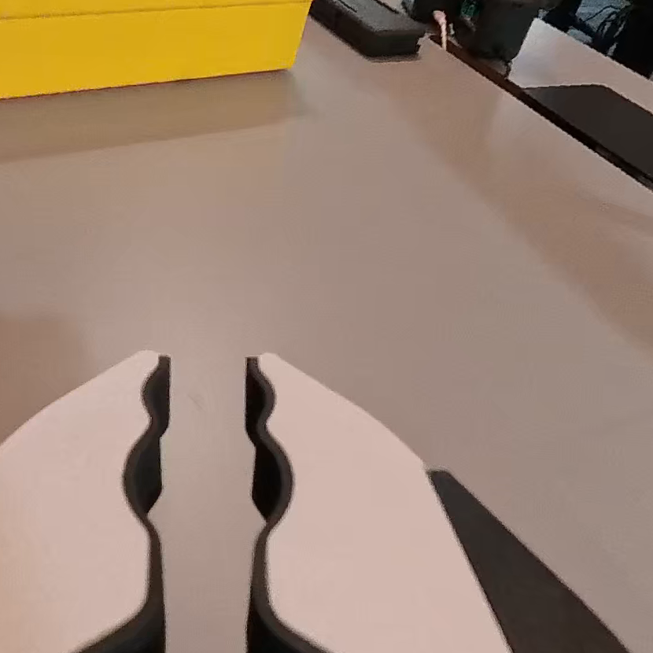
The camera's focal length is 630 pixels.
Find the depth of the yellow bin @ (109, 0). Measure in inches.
Looks like 15.8 in.
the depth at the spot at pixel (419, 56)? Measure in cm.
The camera is 62.0 cm from the spot at pixel (419, 56).
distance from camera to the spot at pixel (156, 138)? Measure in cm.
Close to 41.0 cm.
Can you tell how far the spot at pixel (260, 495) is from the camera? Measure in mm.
I'd estimate 108 mm.
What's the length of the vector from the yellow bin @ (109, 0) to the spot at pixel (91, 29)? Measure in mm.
I'd say 21 mm.
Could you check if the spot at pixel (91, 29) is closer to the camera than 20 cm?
nope
